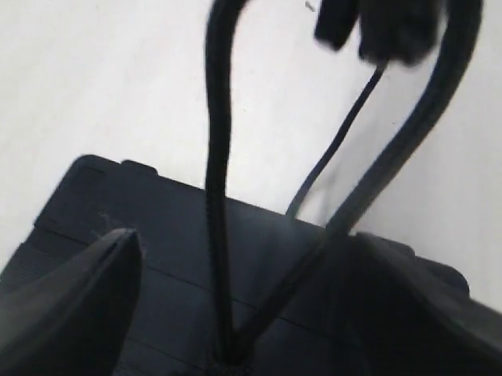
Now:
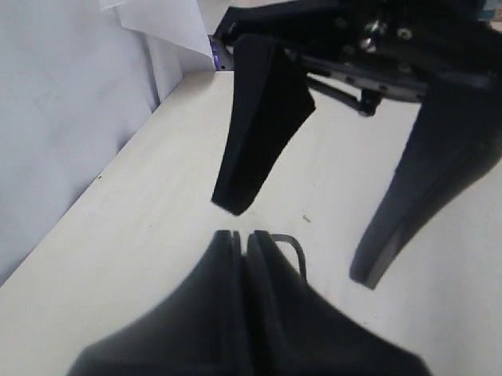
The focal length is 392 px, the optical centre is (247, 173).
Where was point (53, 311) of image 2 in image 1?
out of view
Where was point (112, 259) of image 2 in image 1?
[49, 48]
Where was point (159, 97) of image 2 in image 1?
out of view
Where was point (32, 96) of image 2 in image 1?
out of view
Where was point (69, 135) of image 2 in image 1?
out of view
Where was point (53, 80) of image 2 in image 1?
out of view
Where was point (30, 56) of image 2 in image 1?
out of view
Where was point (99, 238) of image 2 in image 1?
[29, 23]
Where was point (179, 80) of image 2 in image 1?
out of view
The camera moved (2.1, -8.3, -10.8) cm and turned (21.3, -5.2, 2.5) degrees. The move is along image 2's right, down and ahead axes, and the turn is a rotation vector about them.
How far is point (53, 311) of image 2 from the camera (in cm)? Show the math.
Same point in image 1: out of view, so can't triangulate
Depth ≈ 51.7 cm
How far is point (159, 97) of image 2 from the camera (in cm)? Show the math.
Same point in image 1: out of view, so can't triangulate
Depth ≈ 92.7 cm
